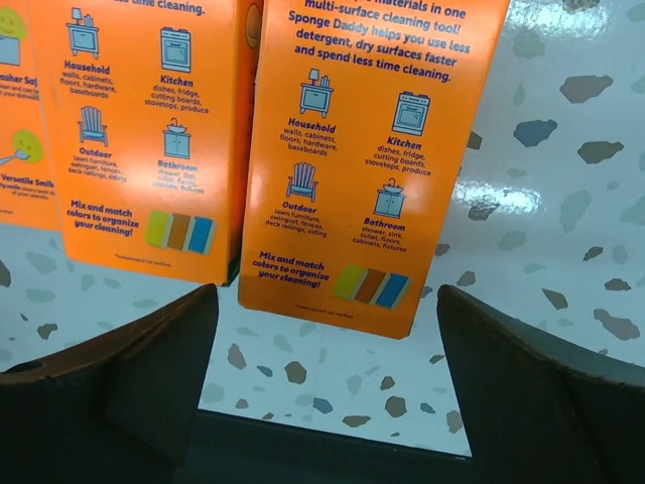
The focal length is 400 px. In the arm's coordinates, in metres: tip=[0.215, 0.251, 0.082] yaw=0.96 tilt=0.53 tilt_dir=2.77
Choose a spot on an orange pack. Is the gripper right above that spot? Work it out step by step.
Orange pack: at (370, 86)
Spot straight below the gripper: (328, 292)
Error right in the picture ≈ 0.014 m
Error up in the picture ≈ 0.073 m
Picture right, in the arm's axes = (cos(yaw), sin(yaw)) = (cos(0.96), sin(0.96)) = (0.574, 0.819)
Picture up, in the arm's axes = (-sin(yaw), cos(yaw)) = (-0.819, 0.574)
Move = error right × picture right + error up × picture up = 0.014 × (0.574, 0.819) + 0.073 × (-0.819, 0.574) = (-0.052, 0.053) m
New position = tip + move = (0.215, 0.251) + (-0.052, 0.053) = (0.163, 0.304) m
Length of the move = √((-0.052)² + 0.053²) = 0.074 m
Lined up (within 0.02 m)? 0.074 ≥ 0.02, so no
